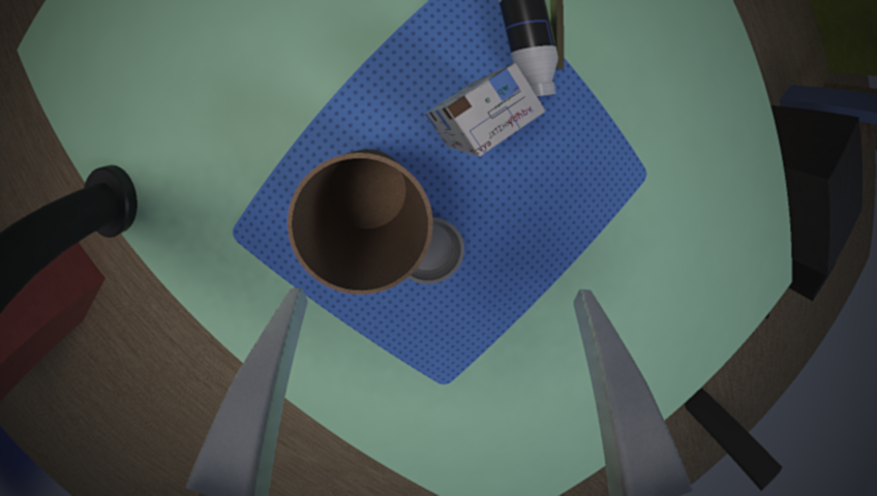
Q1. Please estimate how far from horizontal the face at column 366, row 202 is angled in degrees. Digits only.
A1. 0

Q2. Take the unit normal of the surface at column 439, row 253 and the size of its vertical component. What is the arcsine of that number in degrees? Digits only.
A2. 90

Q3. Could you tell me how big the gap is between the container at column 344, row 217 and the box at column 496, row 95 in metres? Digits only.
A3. 0.047

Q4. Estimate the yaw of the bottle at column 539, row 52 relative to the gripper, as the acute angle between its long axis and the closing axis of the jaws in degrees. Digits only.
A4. 78

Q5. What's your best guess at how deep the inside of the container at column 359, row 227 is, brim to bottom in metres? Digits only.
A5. 0.141

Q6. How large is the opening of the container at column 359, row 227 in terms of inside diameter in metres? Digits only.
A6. 0.093

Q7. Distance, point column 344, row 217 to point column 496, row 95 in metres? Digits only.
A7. 0.210

